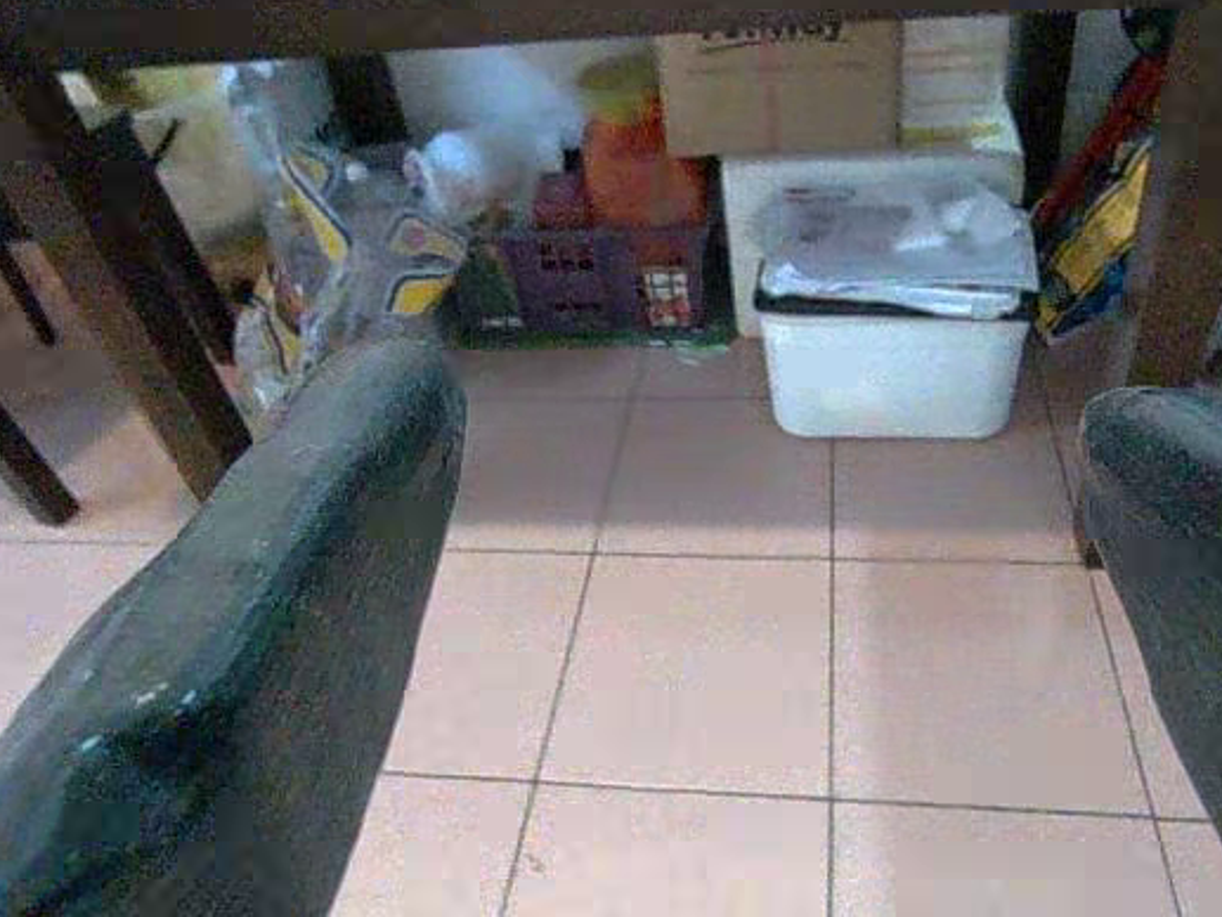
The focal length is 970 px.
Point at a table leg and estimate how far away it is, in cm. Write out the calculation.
Position in the image: (15, 112)
Edge pixels: (53, 265), (128, 220)
Size in pixels = √((128 − 53)² + (265 − 220)²) = 87 px
Physical size ≈ 7.8 cm
Depth = focal length × physical size / size in pixels = 970 × 7.8 / 87 = 87.0 cm
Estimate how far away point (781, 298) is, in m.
1.051
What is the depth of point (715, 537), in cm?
109.0
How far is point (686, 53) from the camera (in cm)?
114.9
